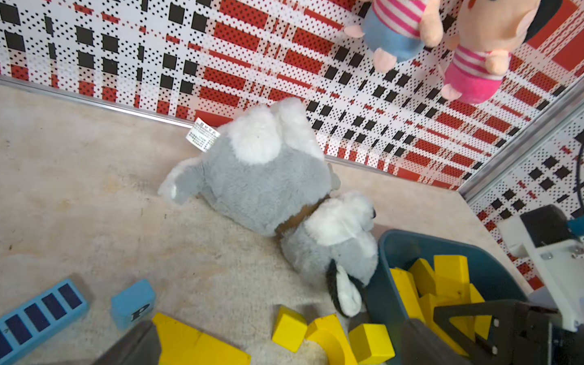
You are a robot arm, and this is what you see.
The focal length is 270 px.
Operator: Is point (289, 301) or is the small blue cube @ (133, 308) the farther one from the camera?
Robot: Point (289, 301) is the more distant one.
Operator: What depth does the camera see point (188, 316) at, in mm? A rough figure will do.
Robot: The depth is 254 mm.
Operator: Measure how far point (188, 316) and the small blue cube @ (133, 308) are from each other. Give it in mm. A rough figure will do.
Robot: My estimate is 55 mm.
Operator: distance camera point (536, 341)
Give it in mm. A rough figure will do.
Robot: About 219 mm from the camera.
